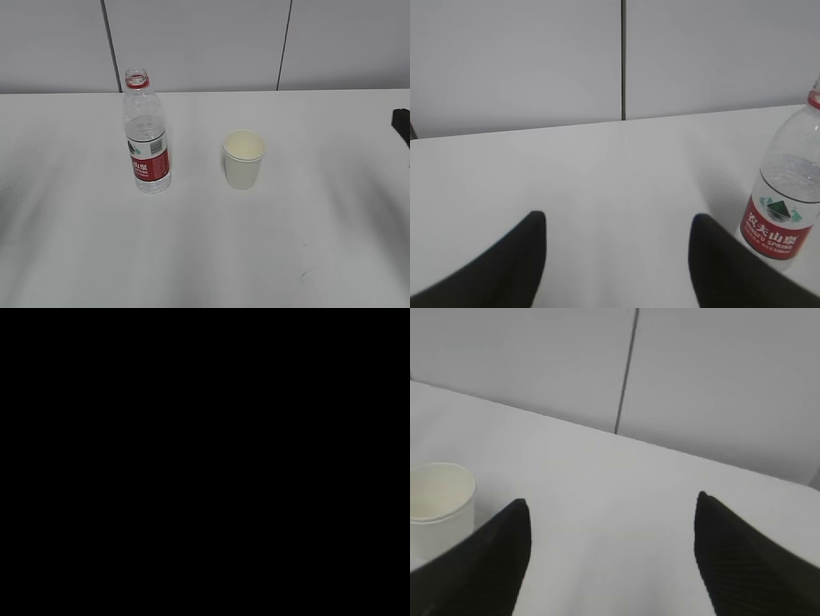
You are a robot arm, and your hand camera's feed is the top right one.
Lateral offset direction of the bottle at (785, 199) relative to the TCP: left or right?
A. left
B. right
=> B.
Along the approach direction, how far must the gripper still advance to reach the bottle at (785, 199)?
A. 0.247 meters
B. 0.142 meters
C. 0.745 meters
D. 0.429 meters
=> B.
